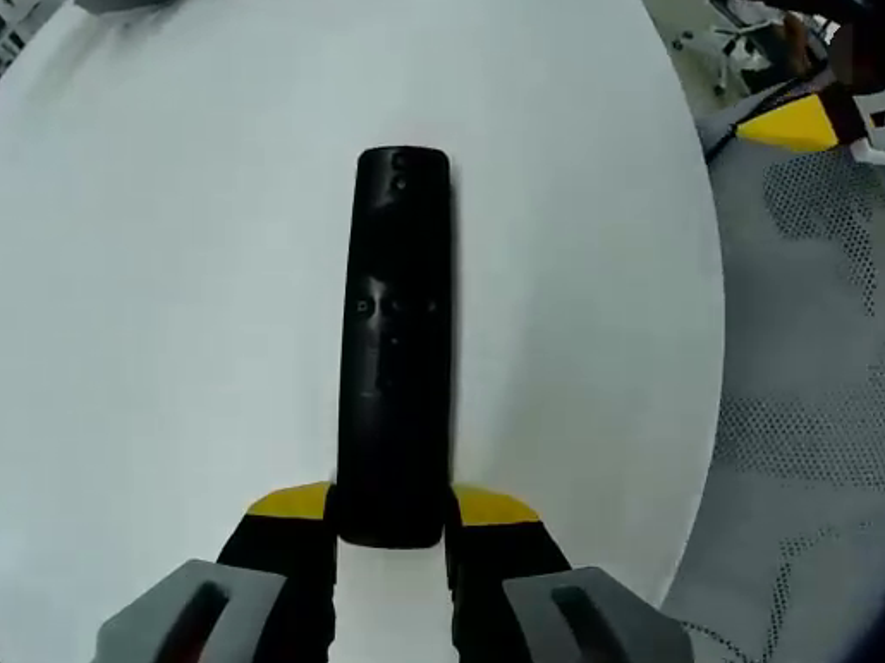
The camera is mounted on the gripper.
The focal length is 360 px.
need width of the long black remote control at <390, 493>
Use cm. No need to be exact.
3 cm
